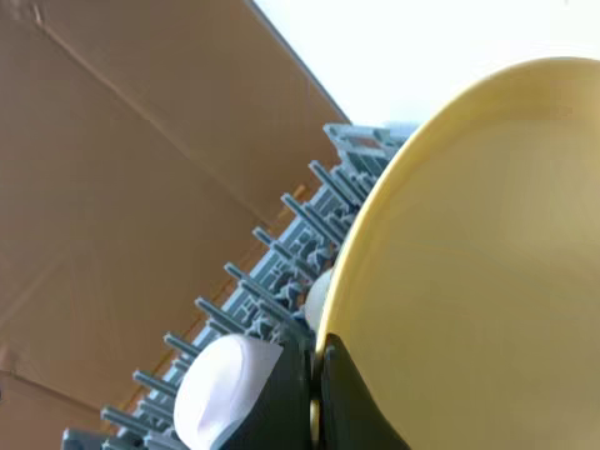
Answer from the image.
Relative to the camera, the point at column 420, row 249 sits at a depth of 12 centimeters.
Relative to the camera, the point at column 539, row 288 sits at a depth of 13 centimeters.
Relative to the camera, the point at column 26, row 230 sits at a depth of 53 centimeters.
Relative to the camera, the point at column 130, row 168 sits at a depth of 56 centimeters.
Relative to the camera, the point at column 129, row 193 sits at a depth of 57 centimeters.
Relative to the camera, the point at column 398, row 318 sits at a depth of 12 centimeters.
